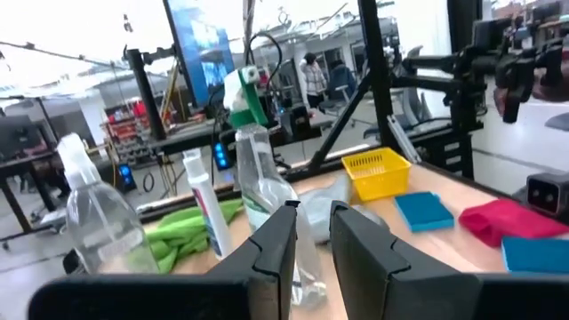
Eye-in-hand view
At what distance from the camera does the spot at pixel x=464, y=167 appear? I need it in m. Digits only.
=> 0.815
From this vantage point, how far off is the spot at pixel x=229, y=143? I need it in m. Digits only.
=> 0.575
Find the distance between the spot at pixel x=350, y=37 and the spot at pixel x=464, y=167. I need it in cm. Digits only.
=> 500.2
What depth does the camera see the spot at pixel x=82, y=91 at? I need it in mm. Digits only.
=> 4656
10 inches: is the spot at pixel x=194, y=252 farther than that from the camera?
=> yes
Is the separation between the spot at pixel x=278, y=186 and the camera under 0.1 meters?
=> no
